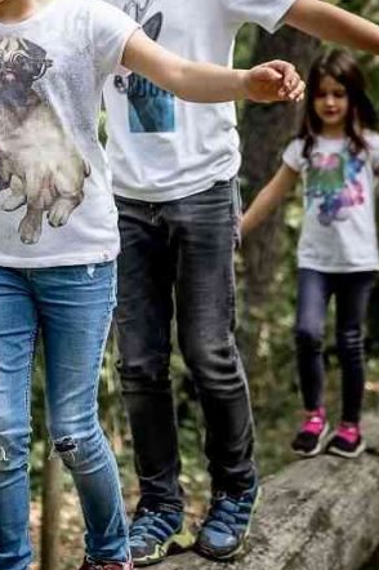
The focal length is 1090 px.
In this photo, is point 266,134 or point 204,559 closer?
point 204,559

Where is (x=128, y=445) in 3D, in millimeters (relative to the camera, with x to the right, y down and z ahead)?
(-391, 998, 7036)

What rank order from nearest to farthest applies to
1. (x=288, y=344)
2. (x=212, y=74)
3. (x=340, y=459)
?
(x=212, y=74) < (x=340, y=459) < (x=288, y=344)

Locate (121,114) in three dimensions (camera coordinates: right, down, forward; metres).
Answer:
(-0.21, -0.54, 3.45)

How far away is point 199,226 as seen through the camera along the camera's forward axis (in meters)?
3.42

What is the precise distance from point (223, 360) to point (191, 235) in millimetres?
428

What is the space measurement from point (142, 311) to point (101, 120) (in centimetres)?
313

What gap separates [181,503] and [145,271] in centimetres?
85

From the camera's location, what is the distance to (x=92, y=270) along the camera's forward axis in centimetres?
291

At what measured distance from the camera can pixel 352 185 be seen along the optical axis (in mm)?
5255

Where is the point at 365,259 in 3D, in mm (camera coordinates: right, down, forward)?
(827, -126, 5287)

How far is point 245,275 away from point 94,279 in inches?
192

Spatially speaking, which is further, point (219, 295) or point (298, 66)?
point (298, 66)

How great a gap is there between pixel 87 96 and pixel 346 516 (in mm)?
2370

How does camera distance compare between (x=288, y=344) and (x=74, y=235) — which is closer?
(x=74, y=235)

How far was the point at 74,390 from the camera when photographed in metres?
2.98

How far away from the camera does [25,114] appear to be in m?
2.83

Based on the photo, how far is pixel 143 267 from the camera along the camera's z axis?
3557 mm

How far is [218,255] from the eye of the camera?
3468 millimetres

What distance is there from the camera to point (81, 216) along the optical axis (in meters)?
2.86

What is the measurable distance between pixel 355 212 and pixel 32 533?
2.29 meters

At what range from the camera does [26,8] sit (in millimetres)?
2867

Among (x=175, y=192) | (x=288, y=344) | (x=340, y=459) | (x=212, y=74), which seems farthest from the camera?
(x=288, y=344)
